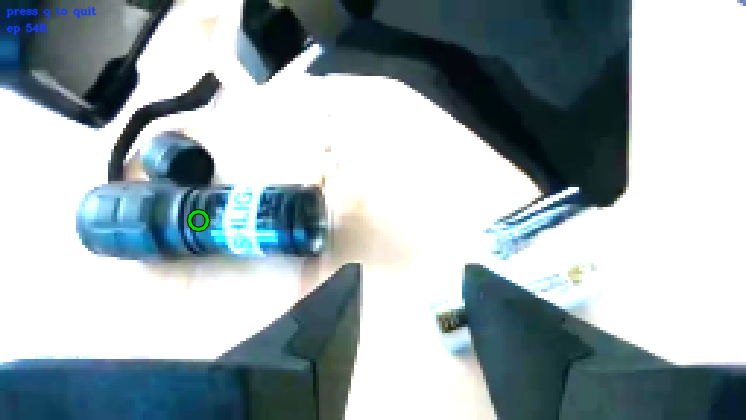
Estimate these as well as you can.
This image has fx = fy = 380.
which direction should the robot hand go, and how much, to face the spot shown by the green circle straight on Left by 76 mm, up by 5 mm
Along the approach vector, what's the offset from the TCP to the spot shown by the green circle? 35 mm
